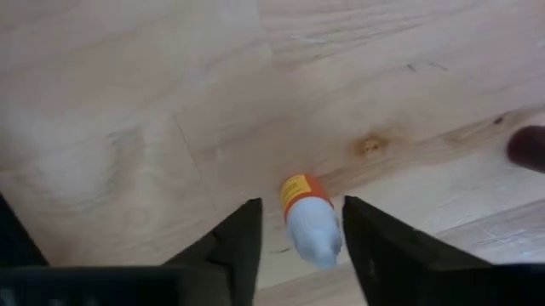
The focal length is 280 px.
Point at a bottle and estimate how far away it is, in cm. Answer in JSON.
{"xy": [307, 205], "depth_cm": 9.8}
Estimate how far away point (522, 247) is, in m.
0.15
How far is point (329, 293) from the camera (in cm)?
14.7
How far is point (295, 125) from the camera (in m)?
0.12
